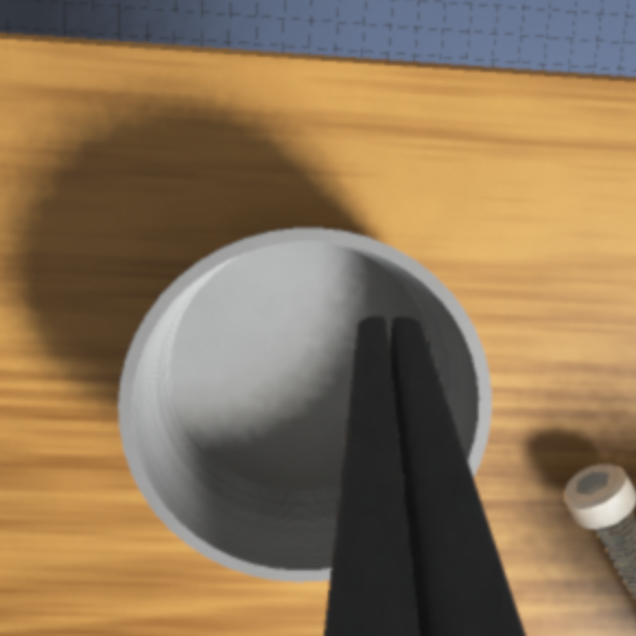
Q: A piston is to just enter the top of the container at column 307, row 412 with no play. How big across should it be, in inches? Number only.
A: 4
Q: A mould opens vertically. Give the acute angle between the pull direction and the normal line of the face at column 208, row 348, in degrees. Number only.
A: 0
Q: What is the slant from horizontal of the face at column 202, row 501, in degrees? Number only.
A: 81
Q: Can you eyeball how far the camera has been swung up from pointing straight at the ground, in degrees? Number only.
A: 15
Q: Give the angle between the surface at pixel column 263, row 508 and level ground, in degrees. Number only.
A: 80
